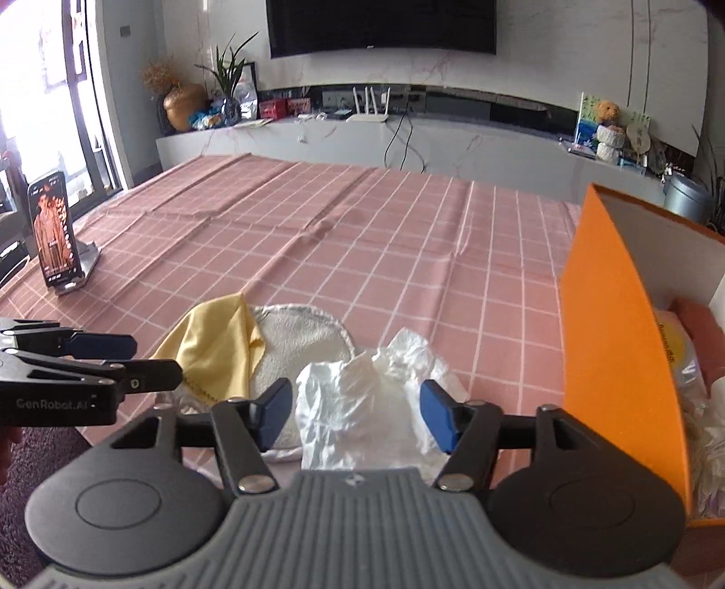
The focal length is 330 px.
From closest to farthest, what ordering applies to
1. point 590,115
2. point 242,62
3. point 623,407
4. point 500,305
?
point 623,407
point 500,305
point 590,115
point 242,62

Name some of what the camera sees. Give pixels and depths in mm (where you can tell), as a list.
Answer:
- tablecloth (363, 236): 400 mm
- yellow cloth (218, 345): 238 mm
- crumpled white cloth (363, 399)
- orange box (612, 340): 151 mm
- stand (89, 260): 397 mm

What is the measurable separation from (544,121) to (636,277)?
65.64 inches

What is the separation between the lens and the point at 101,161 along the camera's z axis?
6.458 feet

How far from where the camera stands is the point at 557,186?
1264 millimetres

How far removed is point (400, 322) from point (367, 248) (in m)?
0.12

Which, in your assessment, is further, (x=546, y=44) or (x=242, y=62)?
(x=242, y=62)

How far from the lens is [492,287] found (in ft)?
1.04

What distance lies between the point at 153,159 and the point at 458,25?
2336mm

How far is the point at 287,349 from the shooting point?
0.812 ft

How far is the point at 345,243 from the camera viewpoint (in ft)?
1.28

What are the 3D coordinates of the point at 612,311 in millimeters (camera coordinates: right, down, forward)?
(150, 4, 159)

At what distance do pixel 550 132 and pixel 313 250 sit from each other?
1600 millimetres

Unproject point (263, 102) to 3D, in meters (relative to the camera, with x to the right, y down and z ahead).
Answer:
(-0.581, -1.263, 1.796)

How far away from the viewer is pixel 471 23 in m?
1.07

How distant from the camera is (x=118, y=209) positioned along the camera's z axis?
57.2 centimetres

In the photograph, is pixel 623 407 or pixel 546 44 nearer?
pixel 623 407

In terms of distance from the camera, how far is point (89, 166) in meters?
1.84
